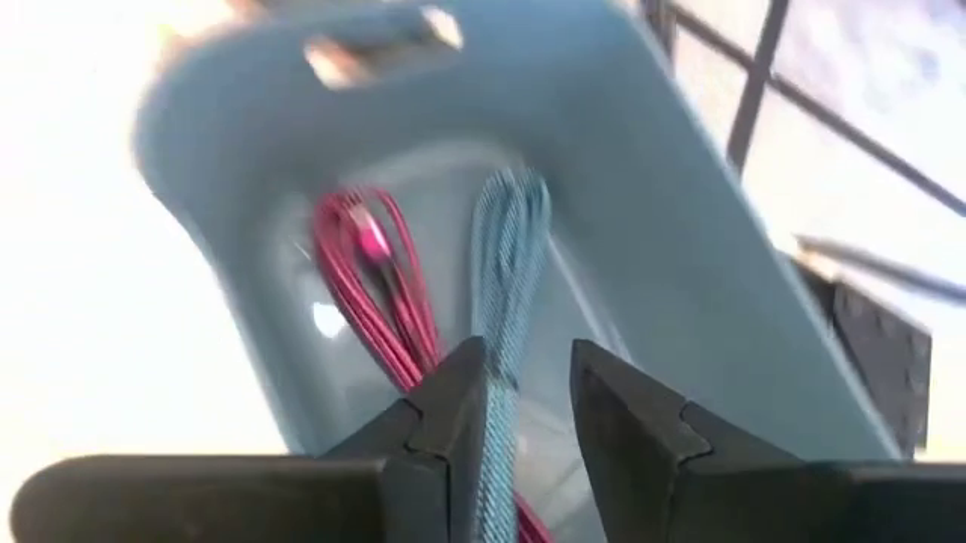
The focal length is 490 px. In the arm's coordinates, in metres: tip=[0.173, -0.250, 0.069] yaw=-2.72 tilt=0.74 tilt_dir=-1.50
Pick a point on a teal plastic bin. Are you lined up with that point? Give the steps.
Teal plastic bin: pixel (669, 285)
Going straight down, the gripper lands at: (448, 392)
Offset right in the image ≈ 0.075 m
Offset up in the image ≈ 0.038 m
Image right, in the arm's axes = (cos(yaw), sin(yaw)) = (cos(-2.72), sin(-2.72)) = (-0.912, -0.409)
Image up, in the arm's axes = (-sin(yaw), cos(yaw)) = (0.409, -0.912)
Move = offset right · image right + offset up · image up = 0.075 · (-0.912, -0.409) + 0.038 · (0.409, -0.912) = (-0.053, -0.065) m
Goal = tip + move = (0.173, -0.250) + (-0.053, -0.065) = (0.120, -0.315) m
Distance to move = √((-0.053)² + (-0.065)²) = 0.084 m
Lined up (within 0.02 m)? 0.084 ≥ 0.02, so no
